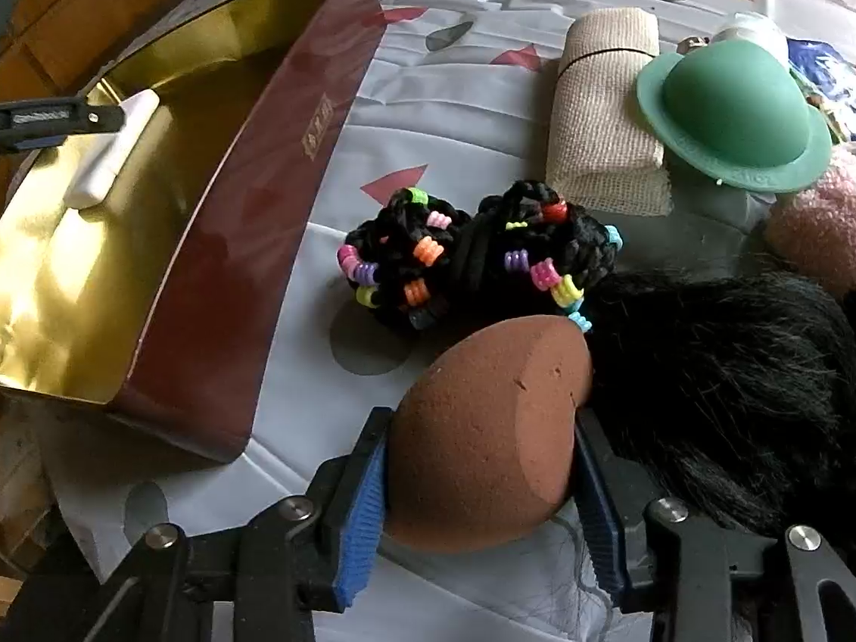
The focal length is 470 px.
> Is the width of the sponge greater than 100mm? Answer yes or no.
no
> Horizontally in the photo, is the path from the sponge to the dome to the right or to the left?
right
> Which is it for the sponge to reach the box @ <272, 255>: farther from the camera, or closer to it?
farther
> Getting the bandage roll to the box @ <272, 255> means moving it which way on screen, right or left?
left
